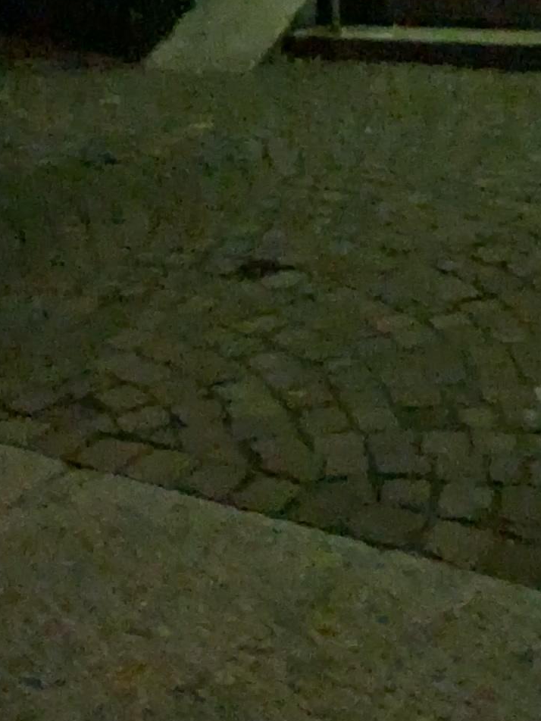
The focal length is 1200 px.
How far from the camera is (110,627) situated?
1.56 metres

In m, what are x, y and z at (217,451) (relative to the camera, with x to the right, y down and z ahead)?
(-0.08, 0.15, 1.99)

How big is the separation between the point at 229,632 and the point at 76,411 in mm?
745

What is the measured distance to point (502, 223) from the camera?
2.94 m

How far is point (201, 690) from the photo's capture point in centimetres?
144

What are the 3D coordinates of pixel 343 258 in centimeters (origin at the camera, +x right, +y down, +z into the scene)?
(17, -24, 281)

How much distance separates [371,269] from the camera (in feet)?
8.94

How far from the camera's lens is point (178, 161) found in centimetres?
373

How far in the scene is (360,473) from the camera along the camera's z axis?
6.18 feet

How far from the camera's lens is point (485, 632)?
1.49 metres

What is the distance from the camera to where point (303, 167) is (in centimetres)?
356

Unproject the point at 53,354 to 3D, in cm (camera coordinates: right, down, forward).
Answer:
(-43, -1, 241)

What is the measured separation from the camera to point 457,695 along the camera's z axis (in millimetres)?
1385
